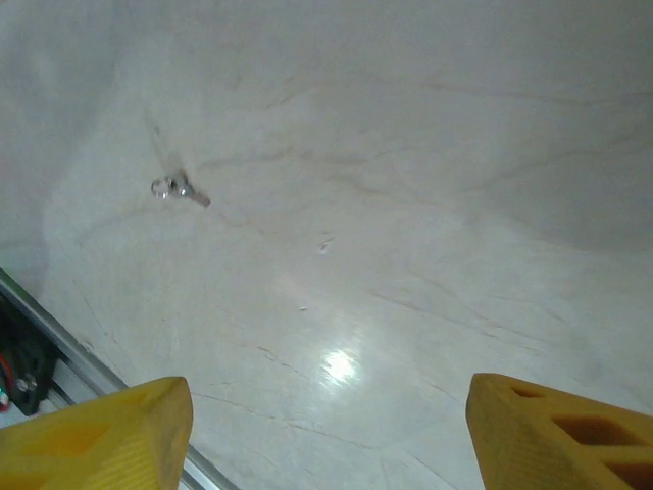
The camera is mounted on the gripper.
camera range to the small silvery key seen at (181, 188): 0.247 meters.
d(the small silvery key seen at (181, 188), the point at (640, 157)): 0.228 meters.
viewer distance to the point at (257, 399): 0.234 meters.
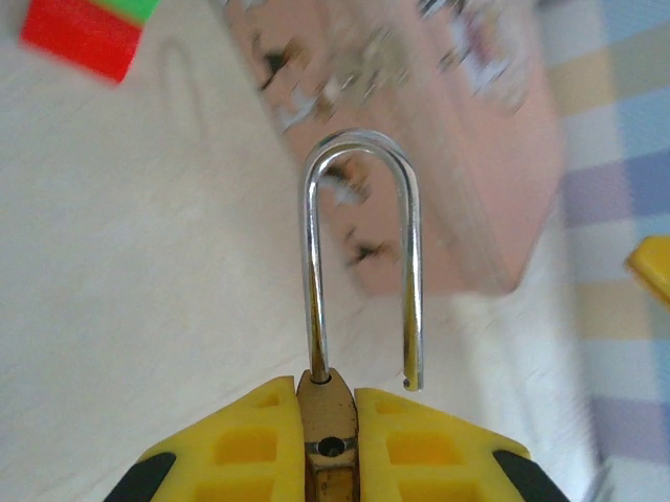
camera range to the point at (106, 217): 0.149 meters.
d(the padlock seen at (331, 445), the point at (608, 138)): 0.716 meters.
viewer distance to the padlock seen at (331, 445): 0.074 meters.
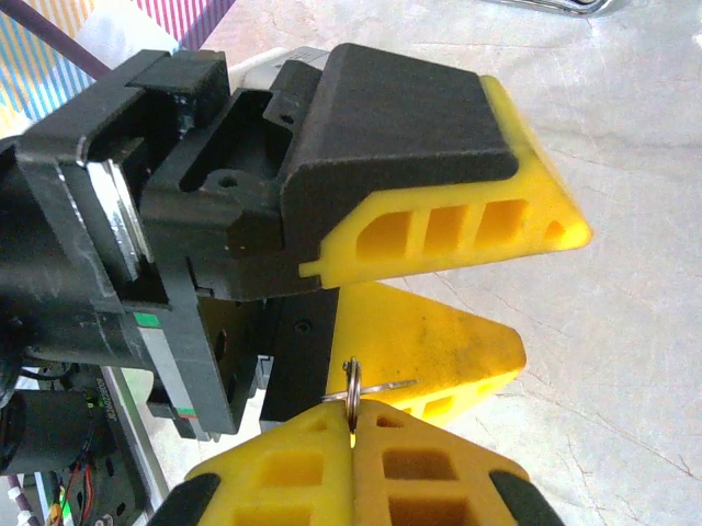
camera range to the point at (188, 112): 0.075 meters.
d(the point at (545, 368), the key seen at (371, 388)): 0.139 meters.
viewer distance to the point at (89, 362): 0.097 meters.
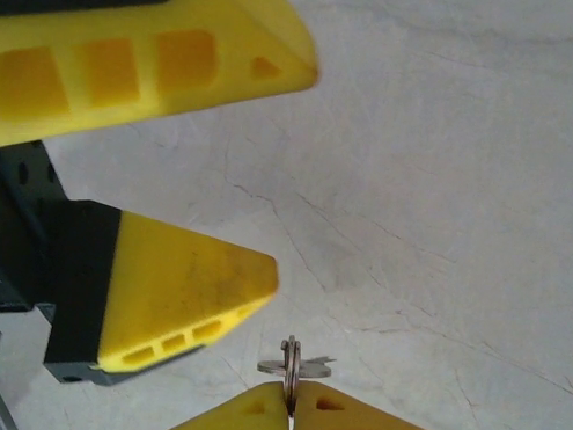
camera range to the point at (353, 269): 0.227 meters.
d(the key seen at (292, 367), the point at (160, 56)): 0.061 meters.
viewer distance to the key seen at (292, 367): 0.089 meters.
